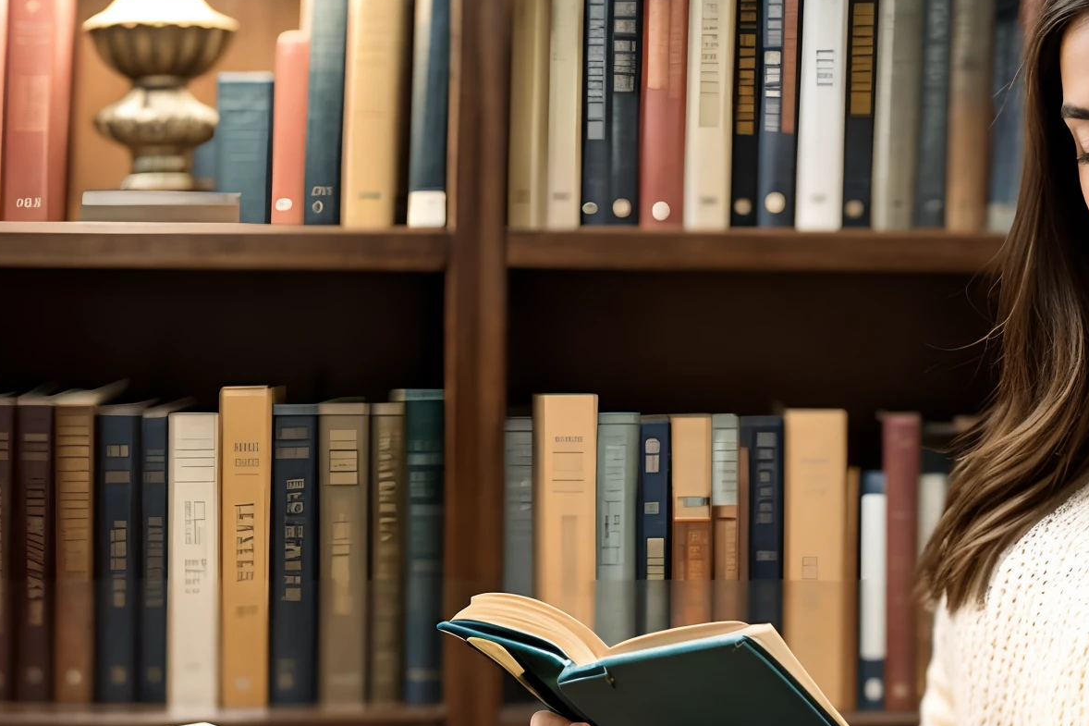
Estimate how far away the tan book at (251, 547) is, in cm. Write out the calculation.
Edge pixels: (251, 386), (251, 708)
Real size ≈ 31.9 cm
Size in pixels = 708 - 386 = 322 px
Focal length ≈ 1510 px
Distance = focal length * real size / size in pixels = 1510 * 31.9 / 322 = 149.6 cm
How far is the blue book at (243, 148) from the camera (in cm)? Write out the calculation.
Edge pixels: (245, 72), (241, 221)
Real size ≈ 14.9 cm
Size in pixels = sqrt((245 - 241)^2 + (221 - 72)^2) = 149 px
Distance = focal length * real size / size in pixels = 1510 * 14.9 / 149 = 151.0 cm
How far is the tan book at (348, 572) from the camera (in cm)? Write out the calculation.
Edge pixels: (344, 402), (344, 706)
Real size ≈ 30.3 cm
Size in pixels = 706 - 402 = 304 px
Distance = focal length * real size / size in pixels = 1510 * 30.3 / 304 = 150.5 cm
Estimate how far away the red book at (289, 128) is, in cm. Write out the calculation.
Edge pixels: (293, 30), (287, 225)
Real size ≈ 19.2 cm
Size in pixels = sqrt((293 - 287)^2 + (225 - 30)^2) = 195 px
Distance = focal length * real size / size in pixels = 1510 * 19.2 / 195 = 148.7 cm
